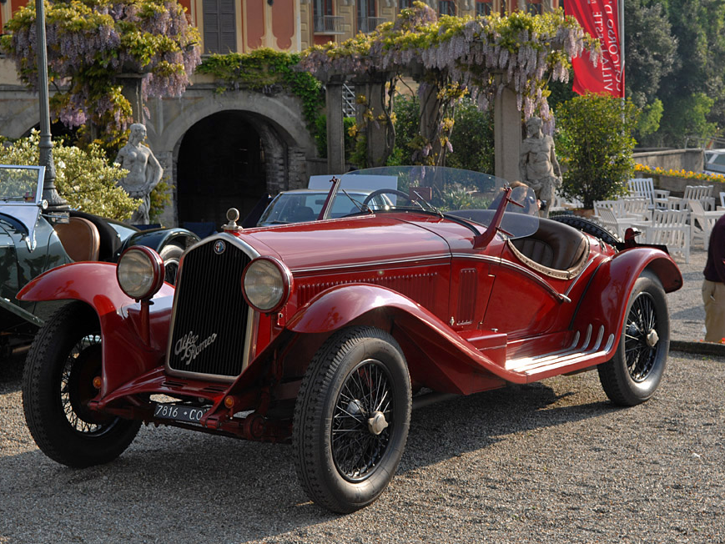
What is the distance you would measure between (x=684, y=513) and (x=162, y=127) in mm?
22528

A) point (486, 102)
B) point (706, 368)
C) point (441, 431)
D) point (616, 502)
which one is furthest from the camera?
point (486, 102)

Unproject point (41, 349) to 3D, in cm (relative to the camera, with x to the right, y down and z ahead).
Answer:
(-154, 37, 441)

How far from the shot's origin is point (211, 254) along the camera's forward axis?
14.0 feet

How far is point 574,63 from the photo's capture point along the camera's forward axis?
18.4 metres

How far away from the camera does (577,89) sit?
18540mm

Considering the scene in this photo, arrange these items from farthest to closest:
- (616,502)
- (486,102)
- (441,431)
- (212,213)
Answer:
1. (212,213)
2. (486,102)
3. (441,431)
4. (616,502)

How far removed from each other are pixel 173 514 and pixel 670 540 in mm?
2055

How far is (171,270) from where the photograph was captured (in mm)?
7522

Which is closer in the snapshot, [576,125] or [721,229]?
[721,229]

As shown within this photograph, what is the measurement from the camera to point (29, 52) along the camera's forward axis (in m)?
14.2

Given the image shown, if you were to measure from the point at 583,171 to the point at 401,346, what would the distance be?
1355 centimetres

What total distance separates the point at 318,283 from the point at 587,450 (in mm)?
1704

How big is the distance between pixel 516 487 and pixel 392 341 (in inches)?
35.4

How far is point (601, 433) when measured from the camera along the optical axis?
5.02 metres

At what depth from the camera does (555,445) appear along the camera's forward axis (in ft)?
15.8

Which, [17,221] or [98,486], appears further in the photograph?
[17,221]

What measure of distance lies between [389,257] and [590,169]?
13.5 metres

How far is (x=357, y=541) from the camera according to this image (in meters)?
3.63

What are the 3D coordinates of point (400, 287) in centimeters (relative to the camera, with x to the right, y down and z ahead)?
(18, 8, 449)

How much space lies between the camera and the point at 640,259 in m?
5.64

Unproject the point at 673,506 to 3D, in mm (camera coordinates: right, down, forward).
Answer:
(1340, 1011, 3910)

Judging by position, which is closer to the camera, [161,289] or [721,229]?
[161,289]
